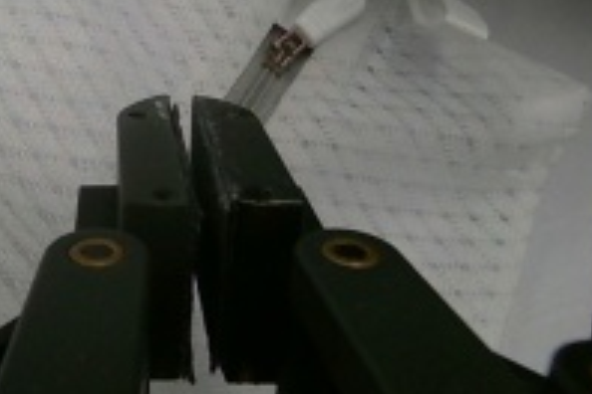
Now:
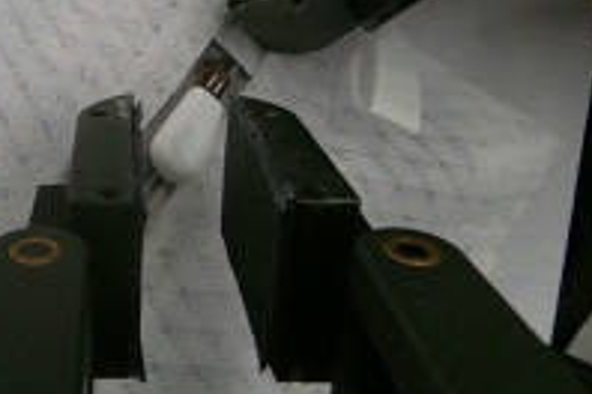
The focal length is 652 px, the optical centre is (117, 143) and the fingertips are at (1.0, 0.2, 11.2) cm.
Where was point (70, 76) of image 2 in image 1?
[165, 58]
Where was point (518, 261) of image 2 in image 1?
[563, 197]
